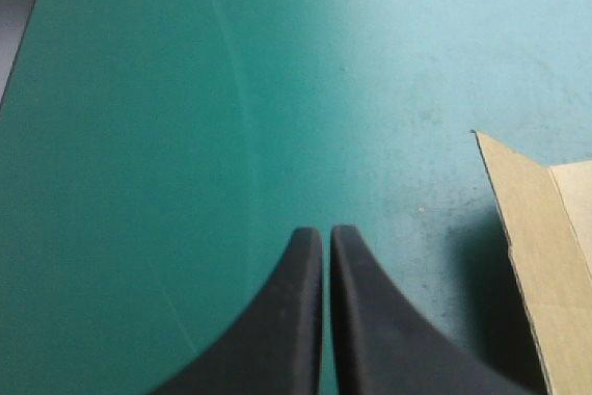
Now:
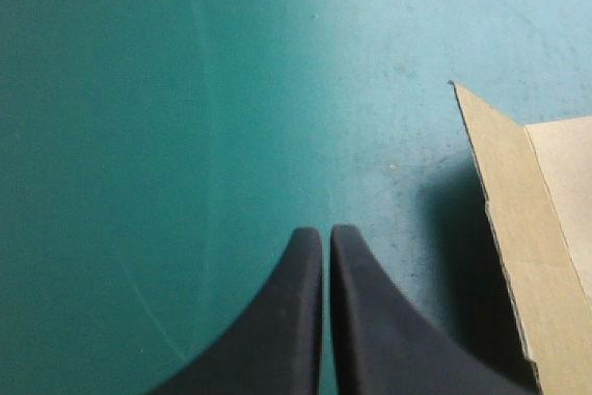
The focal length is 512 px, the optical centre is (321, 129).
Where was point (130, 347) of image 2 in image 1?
hidden
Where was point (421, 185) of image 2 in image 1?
[449, 227]
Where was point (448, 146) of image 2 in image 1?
[474, 188]
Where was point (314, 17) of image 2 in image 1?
[343, 68]
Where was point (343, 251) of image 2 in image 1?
on the gripper
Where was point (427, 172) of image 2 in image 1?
[455, 214]
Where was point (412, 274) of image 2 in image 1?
[444, 314]
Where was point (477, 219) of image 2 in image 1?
[505, 260]
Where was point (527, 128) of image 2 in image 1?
[551, 169]
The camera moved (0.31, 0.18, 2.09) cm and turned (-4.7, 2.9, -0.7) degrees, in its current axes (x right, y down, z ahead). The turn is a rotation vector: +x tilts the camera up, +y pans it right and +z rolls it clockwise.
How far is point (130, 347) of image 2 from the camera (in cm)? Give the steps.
Match in image 1: hidden, so can't triangulate
Depth ≈ 27.3 cm
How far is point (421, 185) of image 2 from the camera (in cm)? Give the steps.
Match in image 1: (449, 227)
Lens distortion: small
Without the rotation = (449, 227) rotated by (4.7, -2.9, 0.7) degrees = (419, 185)
Disparity in x = 419 − 421 = -2 px, too small to triangulate
Depth ≈ 30.4 cm
